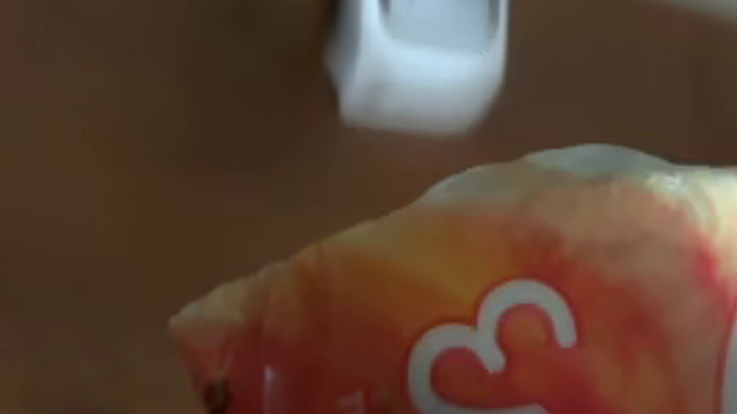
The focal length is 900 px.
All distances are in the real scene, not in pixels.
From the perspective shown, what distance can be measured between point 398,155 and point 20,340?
215mm

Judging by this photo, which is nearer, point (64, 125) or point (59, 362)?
point (59, 362)

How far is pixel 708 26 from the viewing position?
0.672m

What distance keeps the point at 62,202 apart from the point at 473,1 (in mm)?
233

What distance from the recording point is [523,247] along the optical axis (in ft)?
0.242

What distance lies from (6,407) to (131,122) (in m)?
0.147

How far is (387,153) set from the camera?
0.534 meters

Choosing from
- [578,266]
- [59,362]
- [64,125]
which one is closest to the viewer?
[578,266]

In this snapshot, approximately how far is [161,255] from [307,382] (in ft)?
1.336

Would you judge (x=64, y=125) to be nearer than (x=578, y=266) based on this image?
No

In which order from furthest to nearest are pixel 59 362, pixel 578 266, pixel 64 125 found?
pixel 64 125 → pixel 59 362 → pixel 578 266

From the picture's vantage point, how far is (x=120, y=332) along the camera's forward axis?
1.486ft

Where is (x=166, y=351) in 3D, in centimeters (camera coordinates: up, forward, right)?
(-6.8, 45.7, -9.2)

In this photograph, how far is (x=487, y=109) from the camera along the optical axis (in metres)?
0.569

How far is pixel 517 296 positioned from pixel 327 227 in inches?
17.11

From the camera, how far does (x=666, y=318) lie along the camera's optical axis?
0.070 m

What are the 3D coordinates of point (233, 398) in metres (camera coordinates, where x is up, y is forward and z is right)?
(-0.016, 0.078, -0.011)

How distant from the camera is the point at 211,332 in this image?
0.082 m

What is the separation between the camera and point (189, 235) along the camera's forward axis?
479mm

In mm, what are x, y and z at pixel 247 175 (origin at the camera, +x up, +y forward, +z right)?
(18, 500, -62)

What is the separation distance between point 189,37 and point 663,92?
0.333 meters

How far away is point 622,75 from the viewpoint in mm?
620
